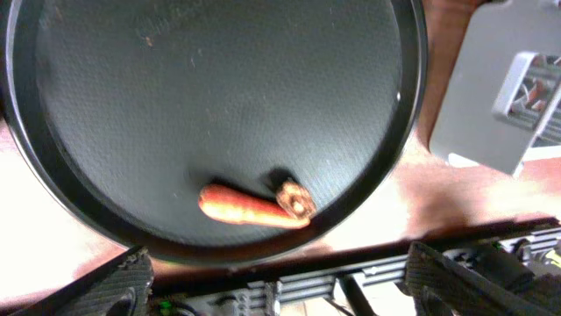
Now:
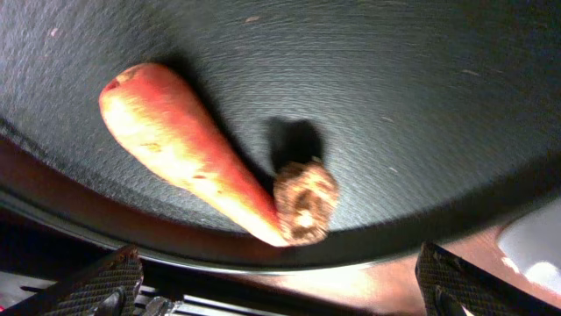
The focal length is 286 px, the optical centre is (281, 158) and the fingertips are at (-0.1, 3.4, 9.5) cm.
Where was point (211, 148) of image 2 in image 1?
[241, 200]
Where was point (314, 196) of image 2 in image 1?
[294, 194]
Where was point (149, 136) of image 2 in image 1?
[220, 209]
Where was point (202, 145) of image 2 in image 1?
[237, 201]
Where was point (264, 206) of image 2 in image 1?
[278, 211]
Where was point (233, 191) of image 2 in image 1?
[261, 211]
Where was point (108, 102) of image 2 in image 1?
[203, 206]
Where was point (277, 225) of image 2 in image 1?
[289, 216]
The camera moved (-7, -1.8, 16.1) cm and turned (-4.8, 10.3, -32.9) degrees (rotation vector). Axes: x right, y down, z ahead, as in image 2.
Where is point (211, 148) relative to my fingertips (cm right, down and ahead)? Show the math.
In image 1: (241, 200)
Lens distortion: small
With the camera's turn undone = (241, 200) rotated by (4.8, -10.3, 32.9) degrees = (179, 134)
Shift in x = 179 - 211 = -32 px
Pixels from centre = 179 - 281 = -102 px
Depth = (focal length * move right - pixels from centre * move ahead) / shift = (286 * (-7) - (-102) * 16.1) / (-32) = (-2002 - (-1642.2)) / (-32) = -359.8 / (-32) = 11.2 cm
Right of the camera = (x - centre x) * depth / focal length = (211 - 281) * 11.2 / 286 = -2.7 cm
Down from the camera = (y - centre y) * depth / focal length = (148 - 158) * 11.2 / 286 = -0.4 cm
Offset = (right, down, depth) - fingertips = (-2.7, -0.4, 11.2) - (-0.1, 3.4, 9.5) = (-2.6, -3.8, 1.7) cm
Would the fingertips close on that exact spot? no
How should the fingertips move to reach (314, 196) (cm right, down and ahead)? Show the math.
In image 1: (294, 194)
Lens distortion: small
With the camera's turn undone = (294, 194) rotated by (4.8, -10.3, 32.9) degrees = (230, 158)
Shift in x = 230 - 314 = -84 px
Pixels from centre = 230 - 281 = -51 px
Depth = (focal length * move right - pixels from centre * move ahead) / shift = (286 * (-7) - (-51) * 16.1) / (-84) = (-2002 - (-821.1)) / (-84) = -1180.9 / (-84) = 14.1 cm
Right of the camera = (x - centre x) * depth / focal length = (314 - 281) * 14.1 / 286 = 1.6 cm
Down from the camera = (y - centre y) * depth / focal length = (196 - 158) * 14.1 / 286 = 1.9 cm
Offset = (right, down, depth) - fingertips = (1.6, 1.9, 14.1) - (-0.1, 3.4, 9.5) = (1.7, -1.5, 4.6) cm
Would the fingertips close on that exact spot? no
